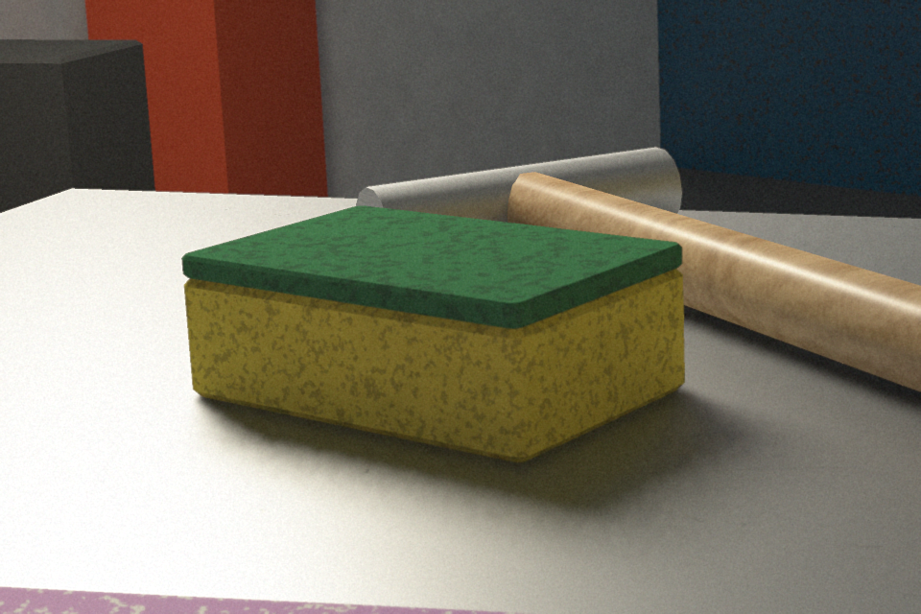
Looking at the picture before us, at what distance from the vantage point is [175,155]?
328.4cm

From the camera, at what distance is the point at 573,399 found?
0.457 metres

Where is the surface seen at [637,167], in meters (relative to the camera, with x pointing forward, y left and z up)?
(0.669, -0.060, 0.047)

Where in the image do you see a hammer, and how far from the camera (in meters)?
(714, 256), 0.544 meters

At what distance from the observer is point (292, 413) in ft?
1.603

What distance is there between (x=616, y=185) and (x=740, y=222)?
0.167ft

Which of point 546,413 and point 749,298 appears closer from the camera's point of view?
point 546,413

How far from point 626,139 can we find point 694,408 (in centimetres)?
395.6

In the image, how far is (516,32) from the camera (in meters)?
4.104

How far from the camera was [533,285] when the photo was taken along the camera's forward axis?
45.2cm

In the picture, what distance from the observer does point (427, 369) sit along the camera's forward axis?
0.456 meters

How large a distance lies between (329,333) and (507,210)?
18.3 cm

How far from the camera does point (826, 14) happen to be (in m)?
4.100

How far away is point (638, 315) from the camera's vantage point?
474 millimetres

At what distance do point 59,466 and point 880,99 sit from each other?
374.3 cm

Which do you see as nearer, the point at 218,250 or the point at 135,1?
the point at 218,250

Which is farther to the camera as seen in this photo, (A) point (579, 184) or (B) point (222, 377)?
(A) point (579, 184)

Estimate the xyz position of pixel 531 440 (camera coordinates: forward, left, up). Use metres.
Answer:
(0.445, -0.016, -0.030)
